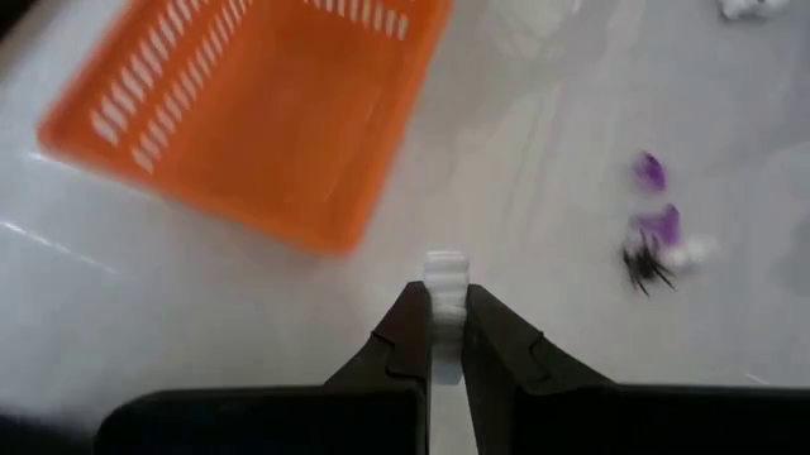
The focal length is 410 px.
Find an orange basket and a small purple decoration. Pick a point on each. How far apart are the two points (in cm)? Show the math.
Orange basket: pixel (234, 103), depth ≈ 20.7 cm
Small purple decoration: pixel (651, 176), depth ≈ 24.0 cm
Difference across the image ≈ 23.3 cm
Depth difference = 24.0 - 20.7 = 3.3 cm
Distance = sqrt(difference across the image^2 + depth difference^2) = sqrt(23.3^2 + 3.3^2) = 23.5 cm
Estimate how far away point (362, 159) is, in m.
0.205
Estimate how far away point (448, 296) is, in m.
0.098
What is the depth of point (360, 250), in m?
0.201
